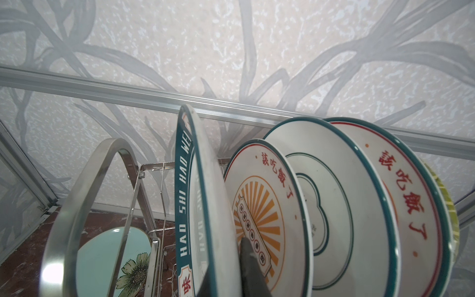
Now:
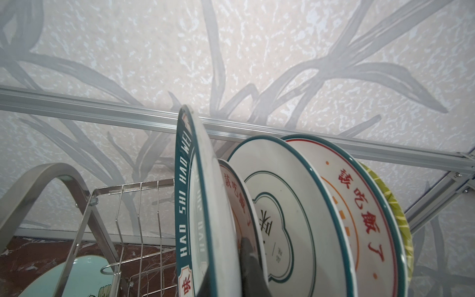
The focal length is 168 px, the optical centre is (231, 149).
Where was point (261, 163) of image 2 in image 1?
[298, 145]
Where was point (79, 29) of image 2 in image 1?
[124, 19]
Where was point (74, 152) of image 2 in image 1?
[116, 134]
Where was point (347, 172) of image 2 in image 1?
[390, 154]
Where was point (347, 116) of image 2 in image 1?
[385, 103]
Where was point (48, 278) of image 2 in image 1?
[96, 242]
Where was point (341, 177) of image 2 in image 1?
[381, 159]
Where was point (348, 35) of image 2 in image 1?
[395, 12]
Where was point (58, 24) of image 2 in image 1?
[107, 16]
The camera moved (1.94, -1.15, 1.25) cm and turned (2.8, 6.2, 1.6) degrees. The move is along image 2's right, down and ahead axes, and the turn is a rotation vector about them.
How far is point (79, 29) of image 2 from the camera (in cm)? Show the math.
Same point in image 1: (124, 19)
Lens distortion: small, but non-square pixels can throw off triangulation
Depth ≈ 25.7 cm
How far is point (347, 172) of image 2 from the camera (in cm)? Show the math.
Same point in image 1: (390, 154)
Lens distortion: small
Without the rotation = (390, 154) rotated by (-2.8, -6.2, -1.6) degrees = (359, 158)
Parallax in y = 158 - 172 = -14 px
Pixels from centre = 158 - 149 = 9 px
Depth = (focal length * move down - pixels from centre * move ahead) / parallax = (168 * (-1.15) - 9 * 1.25) / (-14) = (-193.2 - 11.25) / (-14) = -204.45 / (-14) = 14.6 cm
